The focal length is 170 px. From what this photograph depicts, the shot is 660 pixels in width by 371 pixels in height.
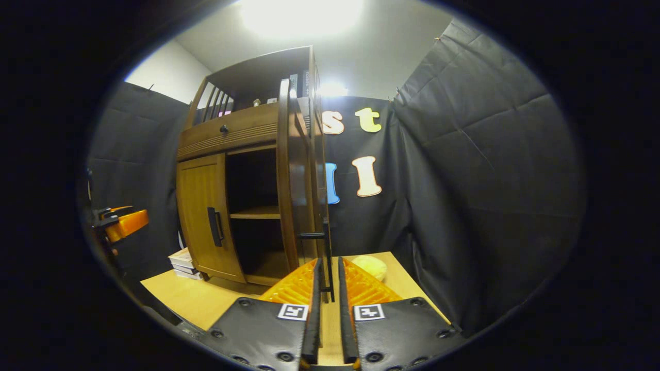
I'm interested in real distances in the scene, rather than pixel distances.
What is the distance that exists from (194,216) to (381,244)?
123.7 centimetres

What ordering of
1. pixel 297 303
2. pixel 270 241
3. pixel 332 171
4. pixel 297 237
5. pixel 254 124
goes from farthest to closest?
1. pixel 332 171
2. pixel 270 241
3. pixel 254 124
4. pixel 297 237
5. pixel 297 303

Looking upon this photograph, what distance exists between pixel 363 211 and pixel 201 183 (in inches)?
40.50

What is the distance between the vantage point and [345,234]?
118.9cm

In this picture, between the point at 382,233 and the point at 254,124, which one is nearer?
the point at 254,124

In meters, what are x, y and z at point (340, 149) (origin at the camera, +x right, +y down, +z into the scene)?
(0.066, -0.344, 1.217)

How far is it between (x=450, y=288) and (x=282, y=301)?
99.9cm

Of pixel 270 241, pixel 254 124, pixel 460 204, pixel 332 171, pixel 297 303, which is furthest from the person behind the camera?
pixel 332 171

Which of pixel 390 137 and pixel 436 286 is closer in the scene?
pixel 436 286

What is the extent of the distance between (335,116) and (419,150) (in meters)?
0.727

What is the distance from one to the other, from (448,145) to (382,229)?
32.90 inches

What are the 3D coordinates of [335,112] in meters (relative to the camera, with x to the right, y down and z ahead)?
(0.034, -0.731, 1.248)

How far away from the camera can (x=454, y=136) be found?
592mm

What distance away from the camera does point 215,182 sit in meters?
0.441

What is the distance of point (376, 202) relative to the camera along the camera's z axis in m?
1.194

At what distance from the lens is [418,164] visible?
95.4cm

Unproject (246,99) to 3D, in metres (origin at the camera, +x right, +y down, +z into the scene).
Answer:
(-0.544, -0.651, 0.816)

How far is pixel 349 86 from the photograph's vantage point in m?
1.387

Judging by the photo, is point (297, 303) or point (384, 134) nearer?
point (297, 303)

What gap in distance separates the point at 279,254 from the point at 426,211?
871 millimetres

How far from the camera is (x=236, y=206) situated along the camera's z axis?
0.551 meters

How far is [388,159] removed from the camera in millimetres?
1213

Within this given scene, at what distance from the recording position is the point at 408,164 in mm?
1029
